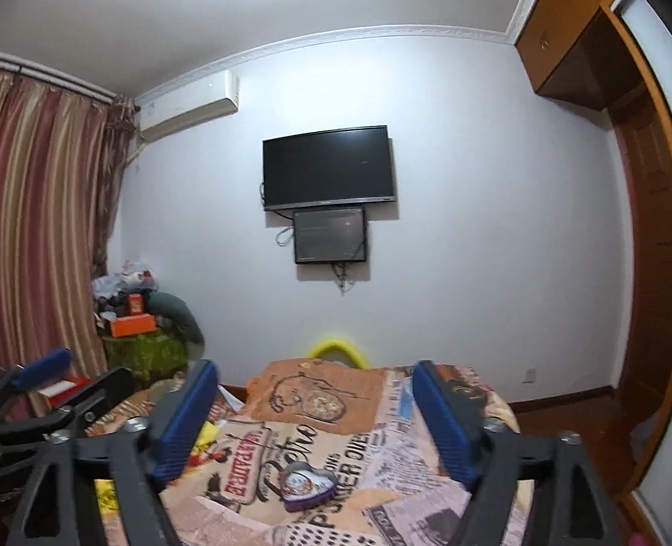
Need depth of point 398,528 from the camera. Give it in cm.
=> That's 30.0 cm.
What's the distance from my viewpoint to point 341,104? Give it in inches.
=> Its depth is about 62.1 in.
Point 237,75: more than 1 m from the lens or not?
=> Yes
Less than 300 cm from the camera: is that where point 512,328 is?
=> Yes
